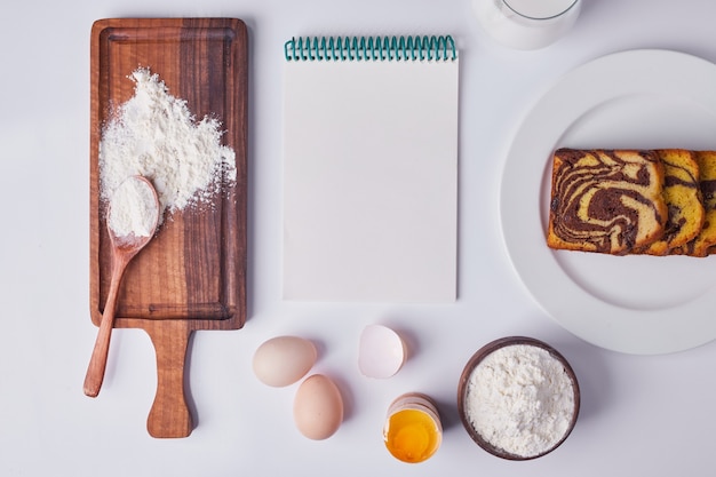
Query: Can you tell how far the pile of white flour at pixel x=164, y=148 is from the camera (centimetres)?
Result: Maybe 62.0 cm.
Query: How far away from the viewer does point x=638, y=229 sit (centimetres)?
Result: The depth is 59.1 cm.
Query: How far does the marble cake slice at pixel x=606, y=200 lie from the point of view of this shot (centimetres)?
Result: It's 59.7 cm away.
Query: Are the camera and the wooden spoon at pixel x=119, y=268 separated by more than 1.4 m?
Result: no
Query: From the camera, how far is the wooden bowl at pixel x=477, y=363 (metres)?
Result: I'd say 0.590 m.
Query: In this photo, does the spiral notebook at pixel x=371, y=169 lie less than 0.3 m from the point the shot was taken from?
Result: no
